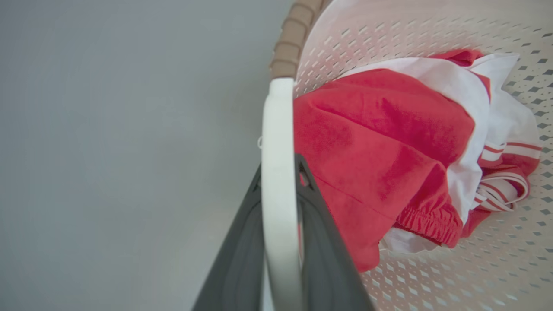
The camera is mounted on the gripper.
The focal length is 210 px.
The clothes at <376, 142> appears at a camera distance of 16 cm.
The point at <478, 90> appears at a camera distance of 17 cm.
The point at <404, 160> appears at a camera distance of 16 cm.
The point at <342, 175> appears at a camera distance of 15 cm.
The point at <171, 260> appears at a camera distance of 26 cm.
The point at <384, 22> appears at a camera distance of 14 cm.
